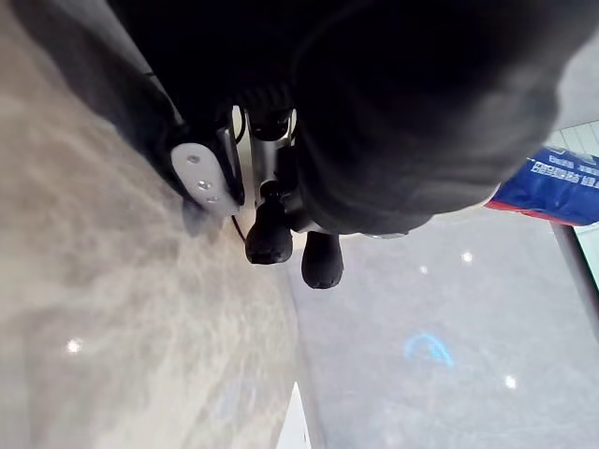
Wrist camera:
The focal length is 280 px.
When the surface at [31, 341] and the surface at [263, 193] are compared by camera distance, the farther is the surface at [263, 193].
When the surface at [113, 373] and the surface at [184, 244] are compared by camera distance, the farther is the surface at [184, 244].
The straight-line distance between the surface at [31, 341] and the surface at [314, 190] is 60 mm.
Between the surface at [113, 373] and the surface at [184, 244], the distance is 43 mm.
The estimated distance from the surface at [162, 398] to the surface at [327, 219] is 63 mm.
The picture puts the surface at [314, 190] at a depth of 72 mm.
